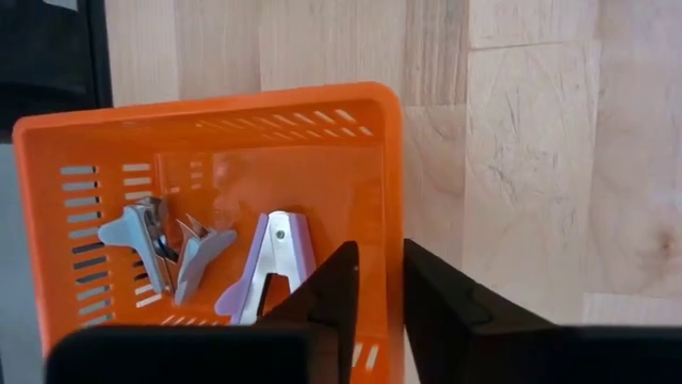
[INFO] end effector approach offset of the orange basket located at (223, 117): 1.5 centimeters
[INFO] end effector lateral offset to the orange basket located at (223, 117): left 4.8 centimeters
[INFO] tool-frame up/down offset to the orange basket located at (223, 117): up 4.0 centimeters
